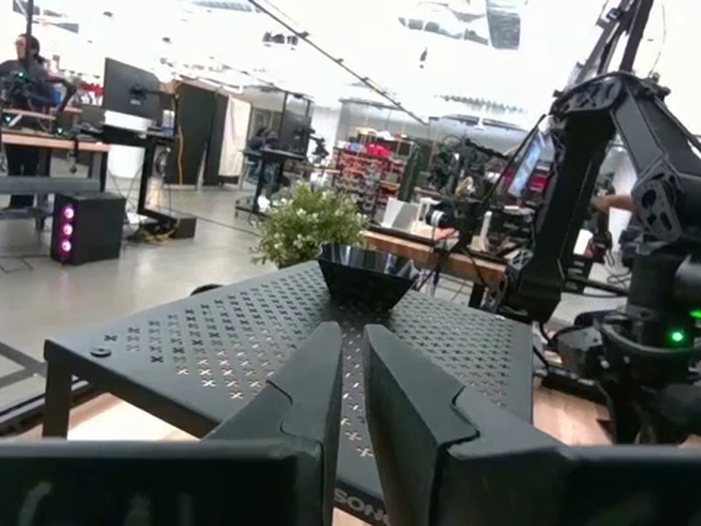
How long would a straight line from the point at (300, 104) to the point at (285, 56) be? (Unit: centimetres) Return JSON.
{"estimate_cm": 52}
Depth difference? the point at (300, 104) vs. the point at (205, 257). (Unit: centimetres) Return JSON.
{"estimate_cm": 113}
Which sits closer to the camera, the point at (73, 142) or the point at (285, 56), in this frame? Return JSON.
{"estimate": "point at (73, 142)"}
